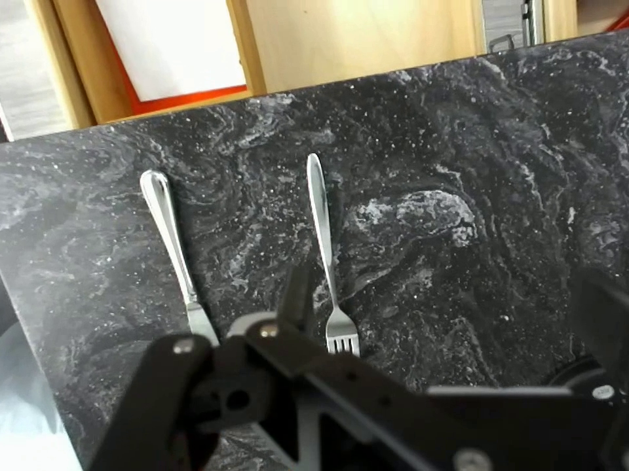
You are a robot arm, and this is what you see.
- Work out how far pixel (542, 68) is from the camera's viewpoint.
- 33.1 cm
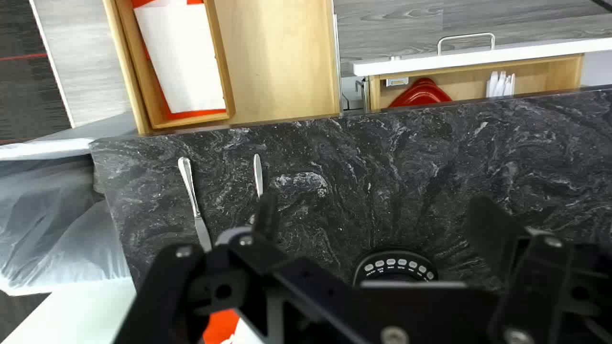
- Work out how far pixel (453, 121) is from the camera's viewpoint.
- 58.9 cm
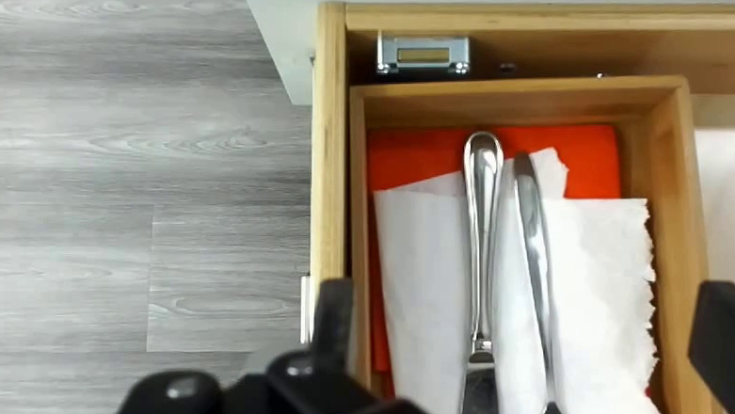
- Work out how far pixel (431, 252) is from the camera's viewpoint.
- 33.5 cm
